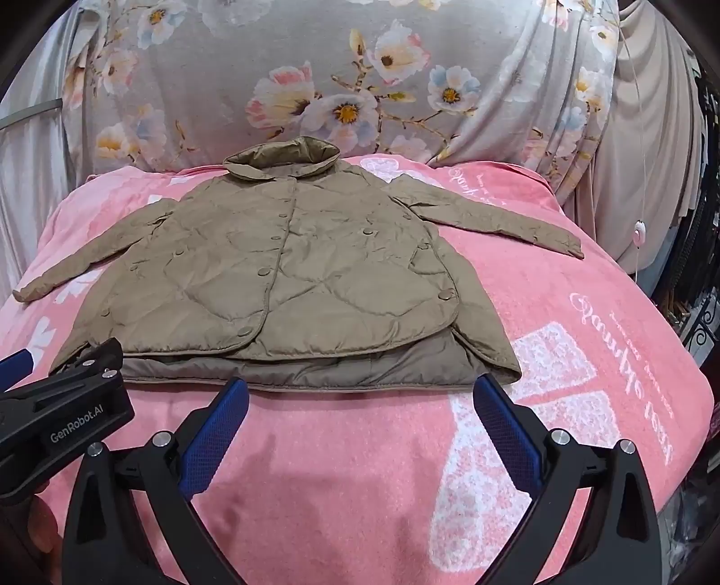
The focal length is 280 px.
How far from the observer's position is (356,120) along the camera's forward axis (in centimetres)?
66.7

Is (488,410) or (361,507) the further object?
(361,507)

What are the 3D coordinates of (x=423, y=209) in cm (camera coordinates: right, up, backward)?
(11.2, 16.6, -47.8)

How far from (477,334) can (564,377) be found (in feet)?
0.413

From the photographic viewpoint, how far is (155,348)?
0.599 ft

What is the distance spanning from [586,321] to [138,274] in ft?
2.062

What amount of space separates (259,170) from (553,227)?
2.201ft

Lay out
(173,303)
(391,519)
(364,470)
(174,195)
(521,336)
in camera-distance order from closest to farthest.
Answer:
(391,519), (364,470), (173,303), (521,336), (174,195)

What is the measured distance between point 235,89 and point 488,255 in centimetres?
71.6

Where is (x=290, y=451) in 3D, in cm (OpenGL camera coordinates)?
(-5.1, -10.7, -17.2)

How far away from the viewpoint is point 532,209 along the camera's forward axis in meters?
0.643

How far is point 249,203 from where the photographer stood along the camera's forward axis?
17.93 inches

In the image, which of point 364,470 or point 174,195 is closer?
point 364,470

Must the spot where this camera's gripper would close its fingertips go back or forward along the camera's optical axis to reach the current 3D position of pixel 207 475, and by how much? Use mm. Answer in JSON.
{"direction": "back", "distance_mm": 62}

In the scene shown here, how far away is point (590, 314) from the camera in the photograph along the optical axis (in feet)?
1.026

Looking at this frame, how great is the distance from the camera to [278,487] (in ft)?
0.495

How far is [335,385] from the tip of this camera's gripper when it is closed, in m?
0.073

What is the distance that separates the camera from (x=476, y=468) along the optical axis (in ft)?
0.534

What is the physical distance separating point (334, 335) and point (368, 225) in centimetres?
21.7

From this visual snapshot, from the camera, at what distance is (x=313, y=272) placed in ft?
0.926

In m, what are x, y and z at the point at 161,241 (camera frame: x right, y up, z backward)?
(-0.324, 0.097, -0.355)

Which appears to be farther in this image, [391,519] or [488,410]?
[391,519]

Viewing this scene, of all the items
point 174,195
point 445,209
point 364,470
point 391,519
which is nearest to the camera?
point 391,519

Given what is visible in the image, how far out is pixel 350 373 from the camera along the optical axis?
0.650 ft

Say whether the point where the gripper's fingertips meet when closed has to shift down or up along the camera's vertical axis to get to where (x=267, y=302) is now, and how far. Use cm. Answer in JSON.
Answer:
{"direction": "up", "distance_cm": 3.6}

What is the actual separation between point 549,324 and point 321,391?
286mm

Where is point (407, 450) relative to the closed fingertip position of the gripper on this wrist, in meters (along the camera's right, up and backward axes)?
(0.032, -0.070, -0.047)
